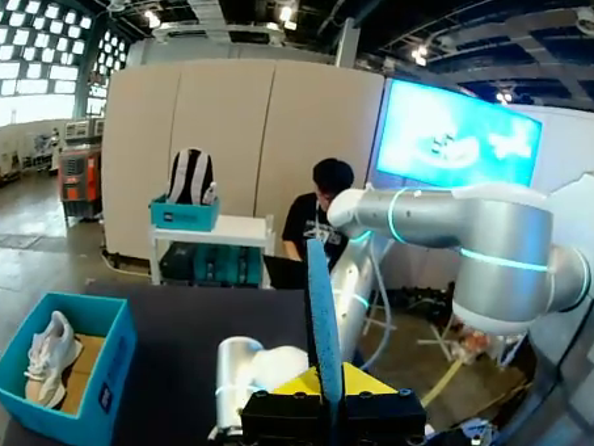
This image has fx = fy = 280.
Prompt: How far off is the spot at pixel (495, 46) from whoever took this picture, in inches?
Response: Close to 131.6 in.

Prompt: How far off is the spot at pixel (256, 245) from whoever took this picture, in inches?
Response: Close to 64.5 in.

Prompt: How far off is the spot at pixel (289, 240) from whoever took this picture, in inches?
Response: Close to 67.5 in.

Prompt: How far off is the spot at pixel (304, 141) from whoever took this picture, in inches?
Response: Close to 77.4 in.

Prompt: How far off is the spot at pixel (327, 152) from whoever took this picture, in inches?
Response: Close to 77.8 in.

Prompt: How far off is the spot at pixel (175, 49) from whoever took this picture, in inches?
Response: Close to 211.7 in.

